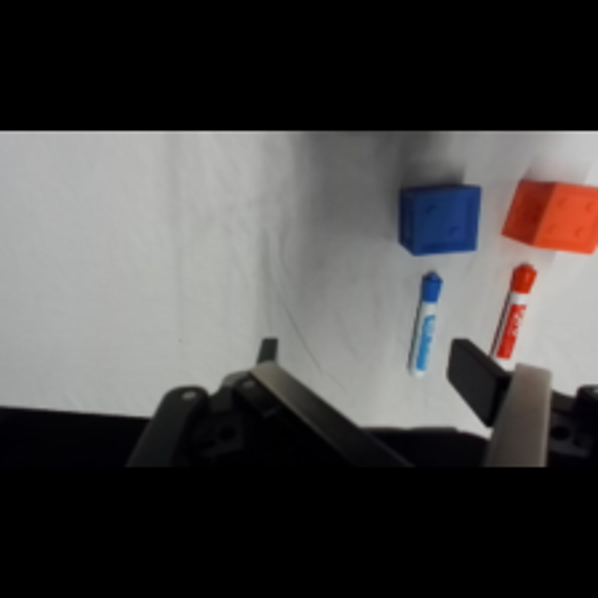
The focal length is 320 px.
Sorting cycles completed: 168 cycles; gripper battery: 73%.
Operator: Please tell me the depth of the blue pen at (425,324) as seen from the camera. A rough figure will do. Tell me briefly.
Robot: Maybe 14 inches.
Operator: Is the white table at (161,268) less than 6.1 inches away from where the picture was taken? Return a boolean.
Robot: false
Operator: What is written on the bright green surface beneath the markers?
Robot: The surface beneath the markers is white, not green.
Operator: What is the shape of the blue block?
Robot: A cube
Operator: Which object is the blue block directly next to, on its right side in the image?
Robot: The red-orange block
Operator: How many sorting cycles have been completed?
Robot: A total of 168 sorting cycles have been completed.
